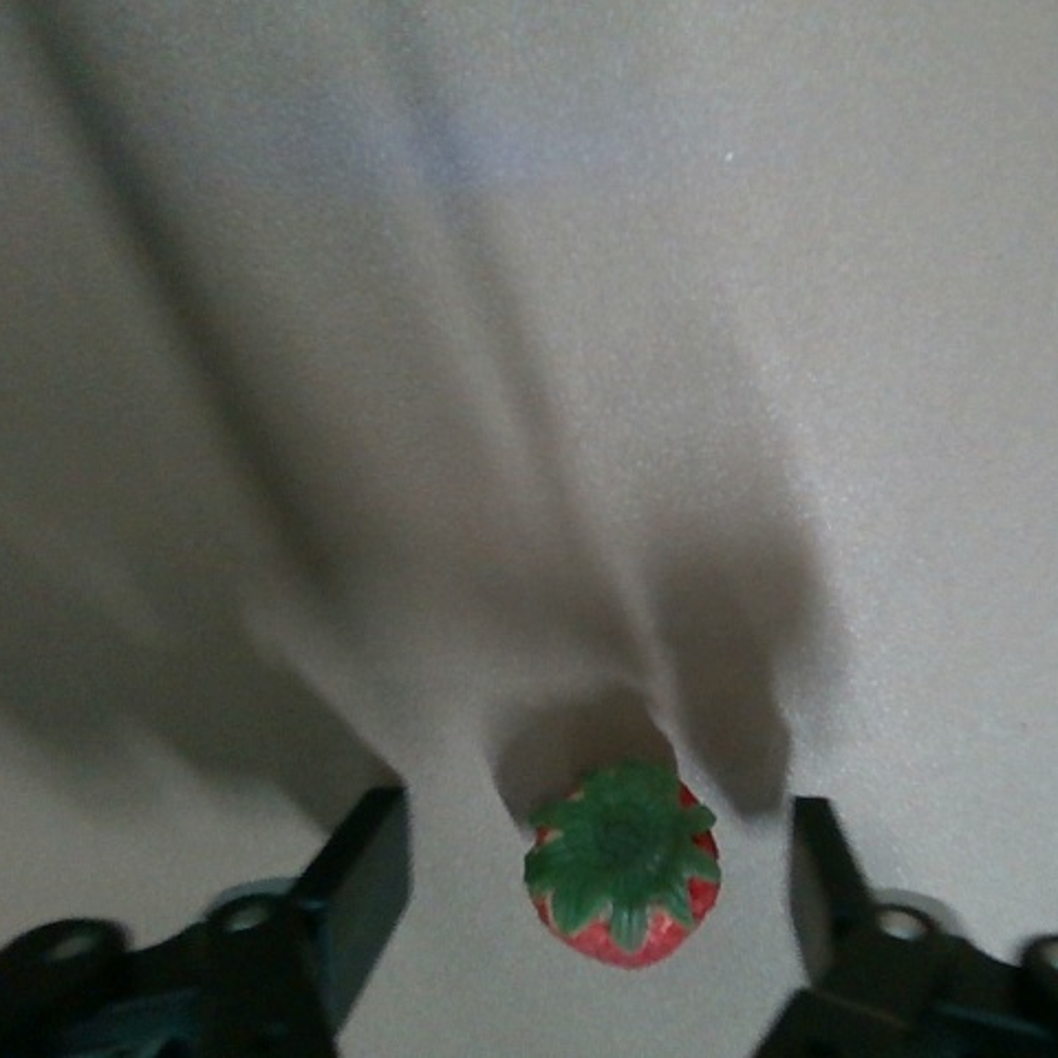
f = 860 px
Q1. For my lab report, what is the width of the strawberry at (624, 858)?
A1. 3.0cm

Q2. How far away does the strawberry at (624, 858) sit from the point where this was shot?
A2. 13.5cm

